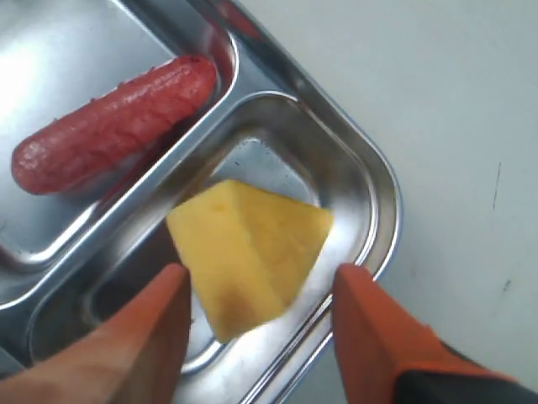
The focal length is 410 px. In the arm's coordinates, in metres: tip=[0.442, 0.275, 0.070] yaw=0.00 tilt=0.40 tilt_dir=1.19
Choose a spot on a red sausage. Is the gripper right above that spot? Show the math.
Red sausage: at (82, 145)
Where the gripper would land: (235, 248)
Error right in the picture ≈ -0.067 m
Error up in the picture ≈ 0.047 m
Picture right, in the arm's axes = (cos(yaw), sin(yaw)) = (cos(0.00), sin(0.00)) = (1.000, 0.000)
Picture up, in the arm's axes = (-sin(yaw), cos(yaw)) = (0.000, 1.000)
Move = error right · picture right + error up · picture up = -0.067 · (1.000, 0.000) + 0.047 · (0.000, 1.000) = (-0.067, 0.047) m
New position = tip + move = (0.442, 0.275) + (-0.067, 0.047) = (0.375, 0.322) m
Distance to move = √((-0.067)² + 0.047²) = 0.082 m
Lined up (within 0.02 m)? 0.082 ≥ 0.02, so no
